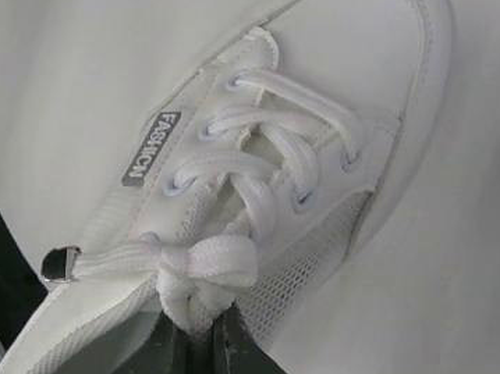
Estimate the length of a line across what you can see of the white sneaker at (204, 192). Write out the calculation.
Actual span ≈ 6.6 cm
Edge pixels: (143, 135), (310, 291)
Span in the image = sqrt((310 - 143)^2 + (291 - 135)^2) = 229 px
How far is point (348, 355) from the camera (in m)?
0.30
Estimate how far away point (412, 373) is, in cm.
28.0
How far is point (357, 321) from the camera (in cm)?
30.1
